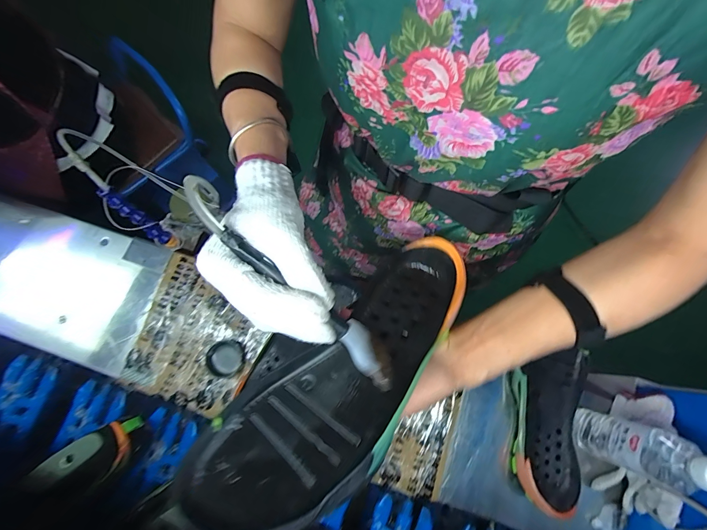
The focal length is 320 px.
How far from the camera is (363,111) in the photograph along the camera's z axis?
241mm

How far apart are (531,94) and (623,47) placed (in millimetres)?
37

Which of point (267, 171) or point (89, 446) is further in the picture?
point (89, 446)

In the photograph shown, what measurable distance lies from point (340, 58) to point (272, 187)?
10.2 cm

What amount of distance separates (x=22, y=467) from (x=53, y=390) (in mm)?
120

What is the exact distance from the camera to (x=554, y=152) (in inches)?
7.67

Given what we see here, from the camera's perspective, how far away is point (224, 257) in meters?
0.225

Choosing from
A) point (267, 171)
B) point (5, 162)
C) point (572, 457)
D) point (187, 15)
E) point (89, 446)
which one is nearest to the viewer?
point (267, 171)

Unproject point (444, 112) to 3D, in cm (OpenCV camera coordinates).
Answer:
(5.5, -9.3, 19.7)

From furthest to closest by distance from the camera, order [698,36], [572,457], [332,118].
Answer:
1. [572,457]
2. [332,118]
3. [698,36]

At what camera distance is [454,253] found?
31.0 centimetres

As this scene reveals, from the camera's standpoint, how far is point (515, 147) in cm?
19.3

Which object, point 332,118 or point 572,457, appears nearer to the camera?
point 332,118

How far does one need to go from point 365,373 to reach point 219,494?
0.126 metres

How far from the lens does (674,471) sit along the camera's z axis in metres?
0.380

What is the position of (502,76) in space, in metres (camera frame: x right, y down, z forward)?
(0.076, -0.096, 0.164)

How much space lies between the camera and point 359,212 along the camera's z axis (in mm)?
405

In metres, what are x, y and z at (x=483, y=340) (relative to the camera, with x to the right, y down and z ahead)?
(0.122, 0.071, 0.302)

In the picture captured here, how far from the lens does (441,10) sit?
0.157m

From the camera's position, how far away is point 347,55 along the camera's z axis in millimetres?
208

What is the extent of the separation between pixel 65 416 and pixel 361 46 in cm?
77.4

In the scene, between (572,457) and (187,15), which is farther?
(187,15)

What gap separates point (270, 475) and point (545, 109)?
28.8 centimetres
